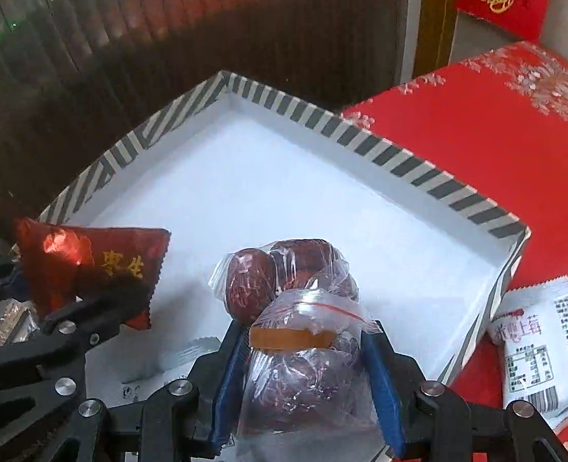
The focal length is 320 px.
the point at column 437, row 27 z-depth (inches) = 17.8
true distance the point at column 100, row 128 to the point at column 327, row 32 (inches) = 13.4
distance from camera to the point at column 461, row 281 (inches) = 5.5
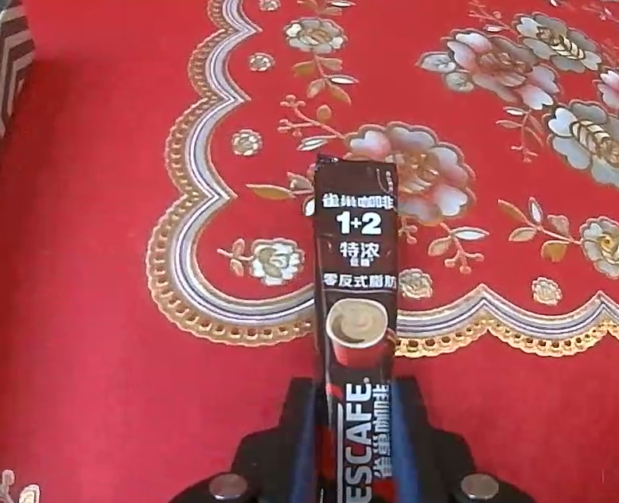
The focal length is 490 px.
the point at column 383, row 258 z-depth (inches) = 5.3
true distance the point at column 240, row 91 to the point at column 349, row 206 (inches) = 2.9
distance from camera to the point at column 240, row 91 (inches) = 7.2
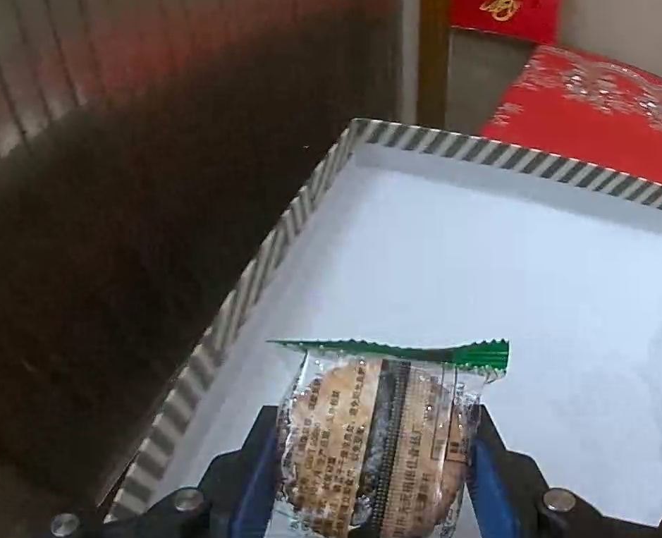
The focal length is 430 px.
the point at column 601, row 368 z-depth (inches) = 6.6
true distance the point at column 601, row 368 to the point at column 340, row 60 (inches) = 18.4
distance from camera to the point at column 21, row 287 (inches) = 9.3
